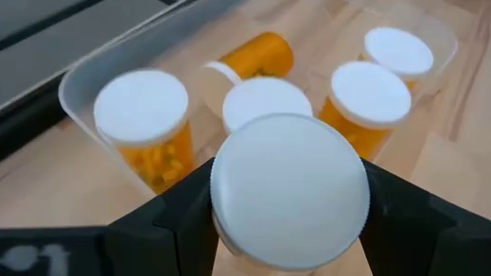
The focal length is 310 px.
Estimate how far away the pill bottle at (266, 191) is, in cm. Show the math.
Real span ≈ 4.4 cm
Opposite edges: (210, 191), (369, 191)
Span in pixels = 369 - 210 = 159 px
Depth = focal length · real span / span in pixels = 310 · 4.4 / 159 = 8.6 cm
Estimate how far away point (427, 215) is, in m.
0.063
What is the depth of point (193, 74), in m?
0.256
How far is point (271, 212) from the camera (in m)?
0.077
